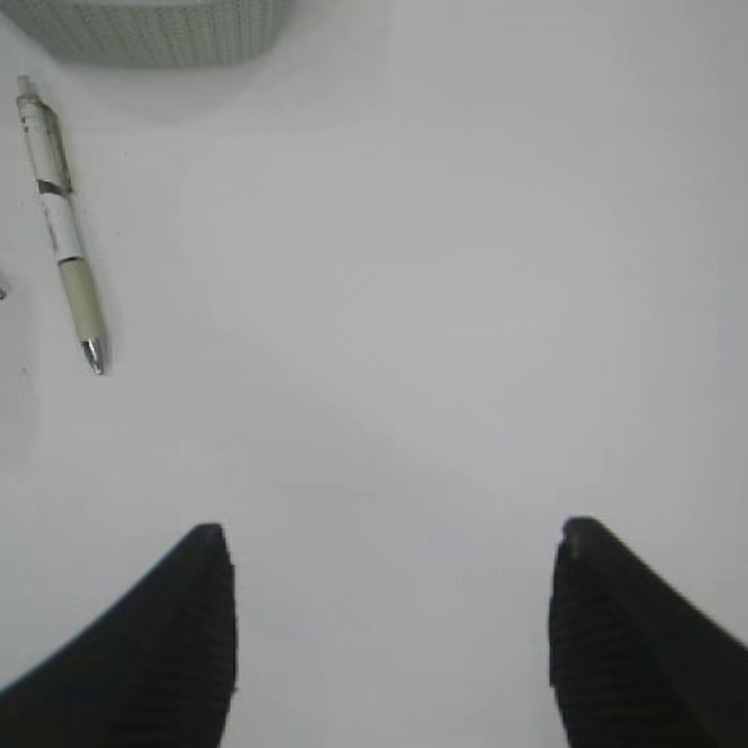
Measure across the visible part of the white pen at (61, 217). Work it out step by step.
Physical span ≈ 15.1 cm
Endpoints: (29, 79), (99, 373)
Span in the image = sqrt((99 - 29)^2 + (373 - 79)^2) = 302 px
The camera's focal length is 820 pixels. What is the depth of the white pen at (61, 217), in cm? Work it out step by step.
Distance = focal length * physical span / span in the image = 820 * 15.1 / 302 = 41.0 cm
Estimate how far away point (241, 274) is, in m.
0.406
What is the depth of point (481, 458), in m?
0.406
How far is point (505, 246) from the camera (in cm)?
42.3
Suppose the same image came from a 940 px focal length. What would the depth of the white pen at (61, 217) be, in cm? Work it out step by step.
Distance = focal length * physical span / span in the image = 940 * 15.1 / 302 = 47.0 cm
